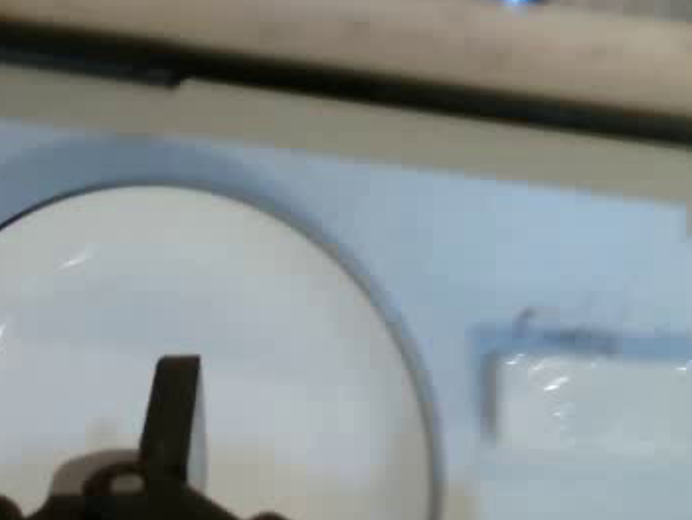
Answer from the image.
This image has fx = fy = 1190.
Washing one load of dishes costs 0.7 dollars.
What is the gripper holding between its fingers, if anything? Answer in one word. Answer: Nothing
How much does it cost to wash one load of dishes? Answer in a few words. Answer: 0.7 dollars
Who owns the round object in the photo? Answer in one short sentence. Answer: The photo can't show who owns it.
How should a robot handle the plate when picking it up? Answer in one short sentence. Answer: Grip it gently by the rim and keep it level.
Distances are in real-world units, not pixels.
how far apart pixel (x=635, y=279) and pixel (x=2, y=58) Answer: 22.2 cm
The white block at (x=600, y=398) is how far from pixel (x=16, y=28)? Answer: 22.4 cm
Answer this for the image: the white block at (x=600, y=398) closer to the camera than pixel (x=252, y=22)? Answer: no
